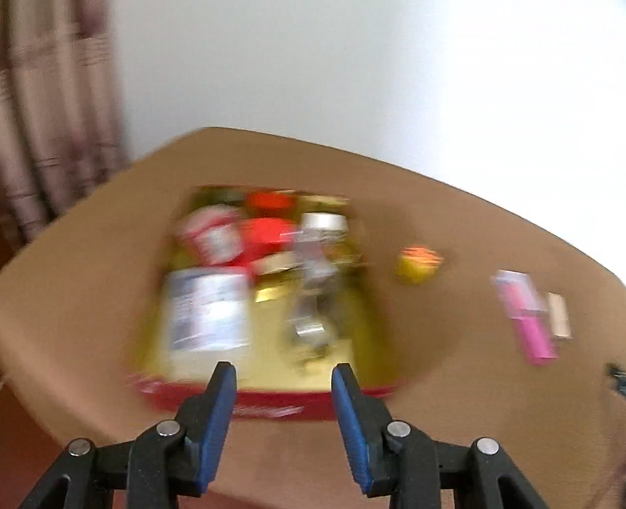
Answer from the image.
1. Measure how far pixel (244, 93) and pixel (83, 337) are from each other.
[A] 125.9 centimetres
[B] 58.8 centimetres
B
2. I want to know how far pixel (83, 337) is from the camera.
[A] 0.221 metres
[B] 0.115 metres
A
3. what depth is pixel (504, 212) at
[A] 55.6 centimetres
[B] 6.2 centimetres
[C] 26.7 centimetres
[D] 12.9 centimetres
A
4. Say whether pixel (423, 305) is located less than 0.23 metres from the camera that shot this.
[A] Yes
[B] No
B
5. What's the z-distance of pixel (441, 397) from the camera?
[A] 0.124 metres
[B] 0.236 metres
B
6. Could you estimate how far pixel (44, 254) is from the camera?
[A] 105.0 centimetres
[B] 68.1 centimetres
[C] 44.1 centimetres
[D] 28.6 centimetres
D
